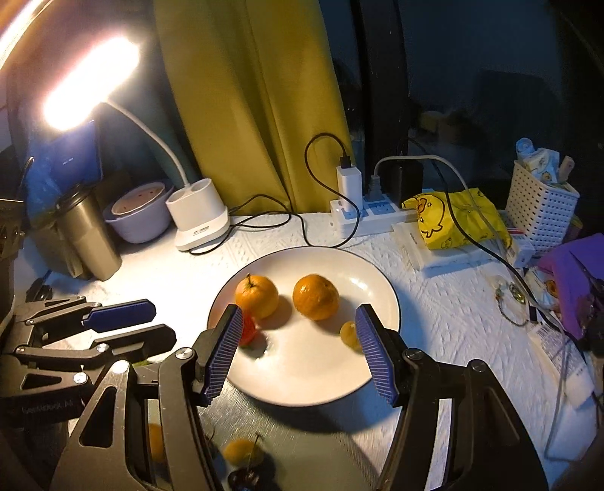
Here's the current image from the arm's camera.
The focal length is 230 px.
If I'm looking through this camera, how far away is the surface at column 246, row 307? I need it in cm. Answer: around 20.9 cm
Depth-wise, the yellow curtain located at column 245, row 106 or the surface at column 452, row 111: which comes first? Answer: the yellow curtain located at column 245, row 106
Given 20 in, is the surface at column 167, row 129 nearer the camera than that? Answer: yes
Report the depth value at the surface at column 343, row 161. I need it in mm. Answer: around 312 mm
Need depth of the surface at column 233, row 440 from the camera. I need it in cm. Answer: around 13.1 cm
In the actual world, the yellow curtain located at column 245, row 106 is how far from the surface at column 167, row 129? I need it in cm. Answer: around 15.2 cm
